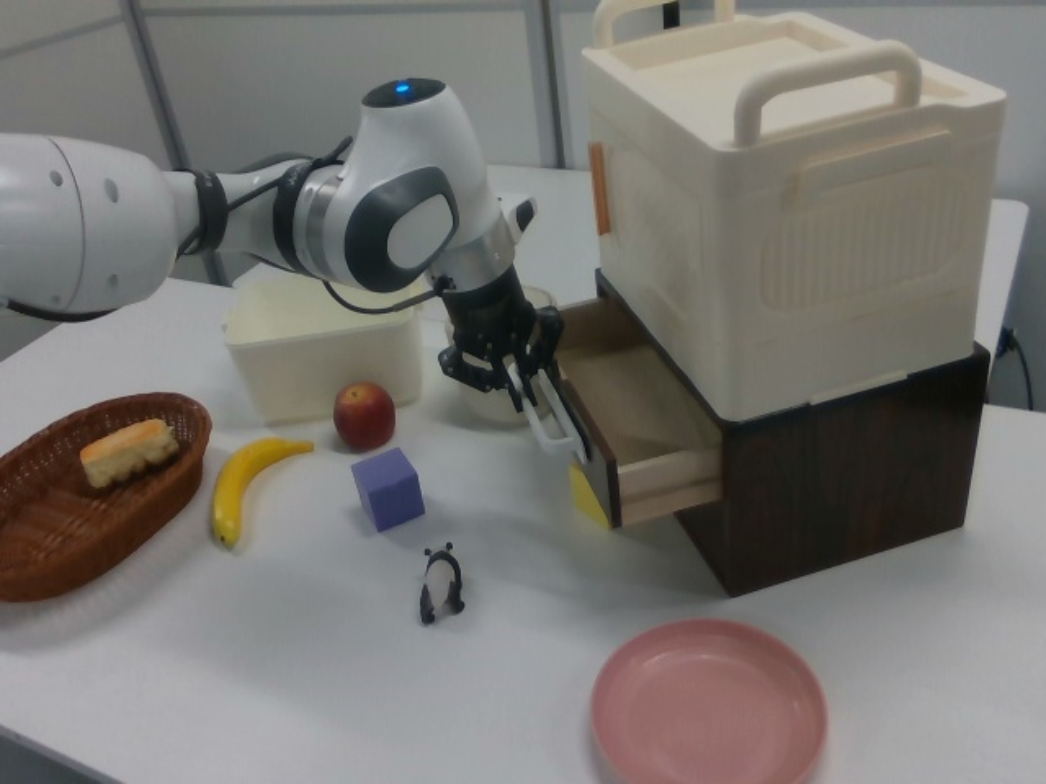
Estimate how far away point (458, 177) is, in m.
0.809
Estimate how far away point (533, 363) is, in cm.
99.0
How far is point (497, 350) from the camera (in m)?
0.952
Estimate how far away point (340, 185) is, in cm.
76.7
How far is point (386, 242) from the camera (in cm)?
75.6
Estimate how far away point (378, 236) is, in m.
0.752
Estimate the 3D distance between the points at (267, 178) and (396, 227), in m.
0.132
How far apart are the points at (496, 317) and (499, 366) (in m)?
0.074
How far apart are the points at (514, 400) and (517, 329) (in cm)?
9.3
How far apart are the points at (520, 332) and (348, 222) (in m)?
0.255
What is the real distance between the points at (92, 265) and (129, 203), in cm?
4.4
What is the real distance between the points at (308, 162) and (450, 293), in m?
0.172
